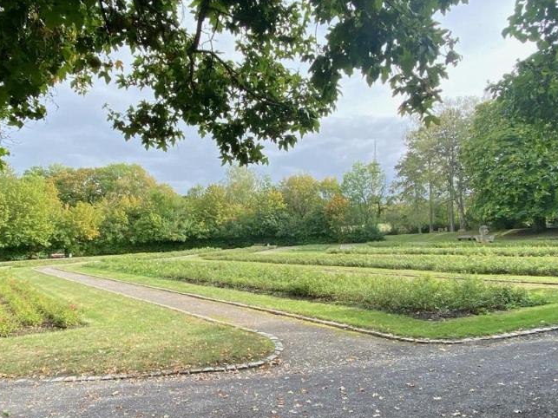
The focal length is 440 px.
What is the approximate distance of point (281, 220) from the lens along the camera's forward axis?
5526 centimetres

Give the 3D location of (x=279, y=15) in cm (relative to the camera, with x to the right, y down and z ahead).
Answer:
(-2, -188, 425)

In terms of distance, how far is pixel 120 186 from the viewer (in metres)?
61.8

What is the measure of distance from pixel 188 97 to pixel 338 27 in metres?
1.93

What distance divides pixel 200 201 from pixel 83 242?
15.5 m

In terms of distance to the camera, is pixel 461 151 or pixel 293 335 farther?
pixel 461 151

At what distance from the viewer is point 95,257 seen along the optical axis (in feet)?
159

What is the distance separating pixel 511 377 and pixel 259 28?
5.39 m

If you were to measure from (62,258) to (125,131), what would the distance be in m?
46.9

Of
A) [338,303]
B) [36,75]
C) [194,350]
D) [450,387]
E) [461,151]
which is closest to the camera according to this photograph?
[36,75]

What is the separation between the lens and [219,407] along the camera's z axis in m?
5.20

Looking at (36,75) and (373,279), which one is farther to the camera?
(373,279)

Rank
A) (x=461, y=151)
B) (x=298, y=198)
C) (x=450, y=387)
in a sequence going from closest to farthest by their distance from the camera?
(x=450, y=387)
(x=461, y=151)
(x=298, y=198)

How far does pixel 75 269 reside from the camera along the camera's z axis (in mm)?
31148

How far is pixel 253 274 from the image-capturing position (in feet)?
59.5

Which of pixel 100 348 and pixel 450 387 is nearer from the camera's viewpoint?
pixel 450 387

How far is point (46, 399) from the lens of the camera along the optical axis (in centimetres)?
566

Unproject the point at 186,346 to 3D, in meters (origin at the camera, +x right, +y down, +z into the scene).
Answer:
(-1.76, 2.57, 8.07)

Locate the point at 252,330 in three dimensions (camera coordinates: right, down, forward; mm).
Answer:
(-597, 2609, 9348)

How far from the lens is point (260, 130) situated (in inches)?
185

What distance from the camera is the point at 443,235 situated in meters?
46.2

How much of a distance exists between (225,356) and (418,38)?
19.6 ft

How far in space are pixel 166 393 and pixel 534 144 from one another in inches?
212
